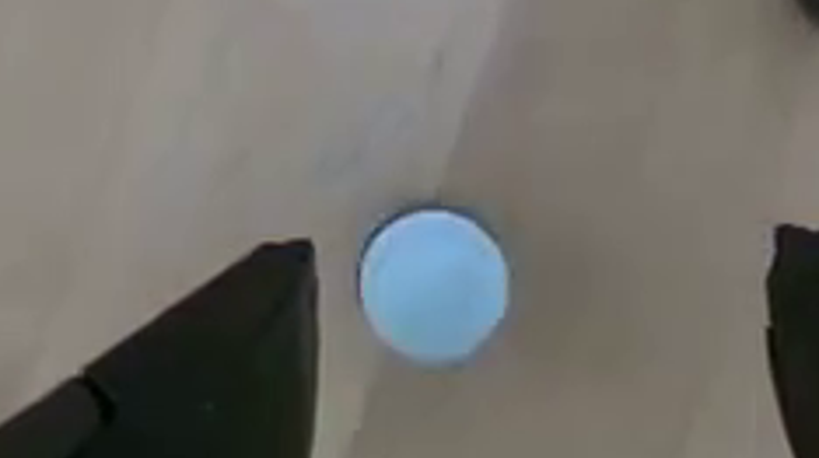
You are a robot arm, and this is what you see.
Query: What's the camera's distance to the pale-capped bottle?
(A) 2.6 inches
(B) 11.0 inches
(C) 5.3 inches
Result: (C)
Query: What would you say the width of the pale-capped bottle is?
(A) 1.4 inches
(B) 0.7 inches
Result: (B)
